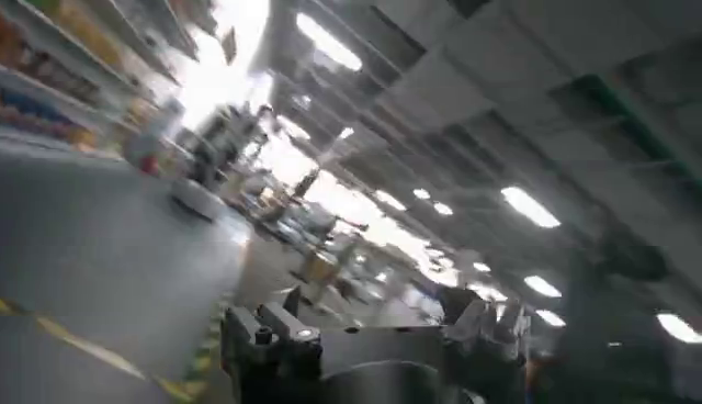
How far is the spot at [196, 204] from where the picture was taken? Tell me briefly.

Roughly 5.04 m from the viewpoint.

